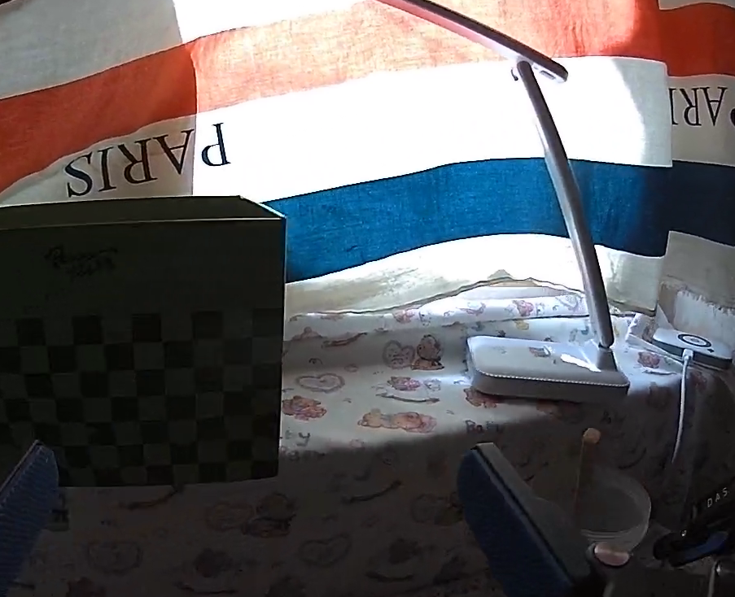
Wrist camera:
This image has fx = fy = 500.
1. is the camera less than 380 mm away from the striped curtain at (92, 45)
yes
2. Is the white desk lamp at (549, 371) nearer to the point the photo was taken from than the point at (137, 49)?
no
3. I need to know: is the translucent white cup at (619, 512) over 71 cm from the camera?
no
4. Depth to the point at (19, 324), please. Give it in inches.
approx. 6.9 in
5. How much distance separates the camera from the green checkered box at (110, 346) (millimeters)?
approx. 195 mm
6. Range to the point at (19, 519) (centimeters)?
approx. 7.2 cm
